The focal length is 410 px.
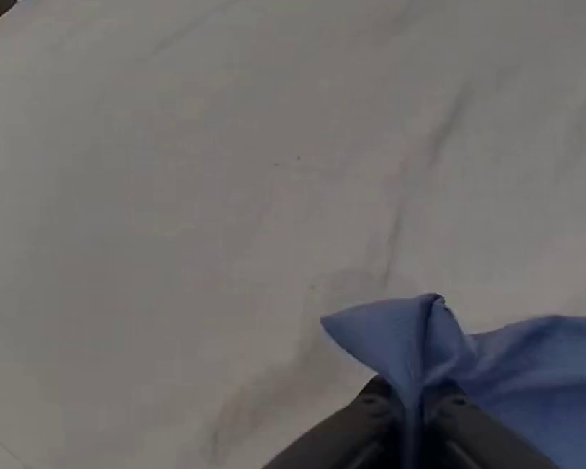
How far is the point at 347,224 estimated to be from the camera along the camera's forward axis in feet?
0.723

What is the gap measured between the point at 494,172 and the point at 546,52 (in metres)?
0.149

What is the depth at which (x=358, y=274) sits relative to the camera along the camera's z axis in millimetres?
203

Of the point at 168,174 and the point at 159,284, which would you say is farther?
the point at 168,174

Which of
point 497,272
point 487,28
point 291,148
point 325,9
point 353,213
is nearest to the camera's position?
point 497,272

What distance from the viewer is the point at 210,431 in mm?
179

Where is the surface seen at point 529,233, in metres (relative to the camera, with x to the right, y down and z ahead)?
(0.124, 0.001, 0.191)

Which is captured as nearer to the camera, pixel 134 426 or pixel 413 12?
pixel 134 426

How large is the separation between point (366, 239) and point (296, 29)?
0.227 meters

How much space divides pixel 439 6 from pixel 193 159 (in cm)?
26.2

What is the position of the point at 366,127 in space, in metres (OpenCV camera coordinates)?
(0.046, -0.070, 0.256)

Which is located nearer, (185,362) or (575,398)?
(575,398)

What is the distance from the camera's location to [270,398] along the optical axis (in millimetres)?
181

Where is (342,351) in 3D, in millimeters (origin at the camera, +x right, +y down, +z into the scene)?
(21, 54, 185)

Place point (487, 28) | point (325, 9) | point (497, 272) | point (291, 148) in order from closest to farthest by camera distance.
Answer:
point (497, 272) < point (291, 148) < point (487, 28) < point (325, 9)

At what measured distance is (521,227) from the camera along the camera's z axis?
0.194 m

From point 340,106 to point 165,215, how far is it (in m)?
0.136

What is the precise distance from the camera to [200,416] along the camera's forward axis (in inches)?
7.24

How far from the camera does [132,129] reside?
310mm

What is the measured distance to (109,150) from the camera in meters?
0.303

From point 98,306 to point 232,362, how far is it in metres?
0.094

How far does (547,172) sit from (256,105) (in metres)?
0.204

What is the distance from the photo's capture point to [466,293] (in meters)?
0.184
